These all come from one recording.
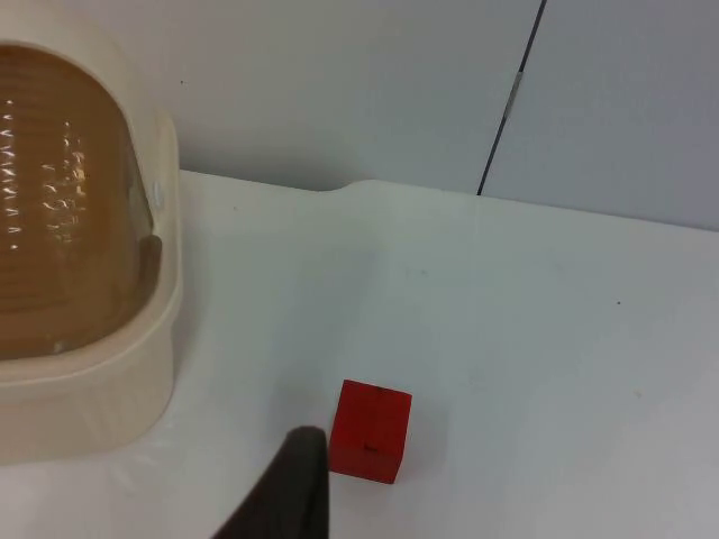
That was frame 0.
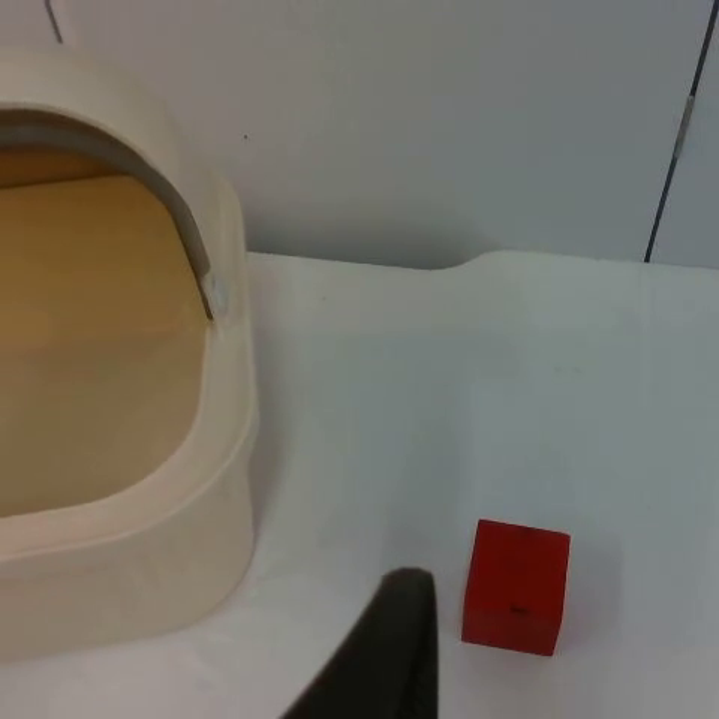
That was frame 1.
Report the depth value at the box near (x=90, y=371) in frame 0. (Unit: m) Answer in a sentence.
That's 0.372 m.
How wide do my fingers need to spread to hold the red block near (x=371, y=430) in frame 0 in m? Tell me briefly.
Maybe 0.050 m.
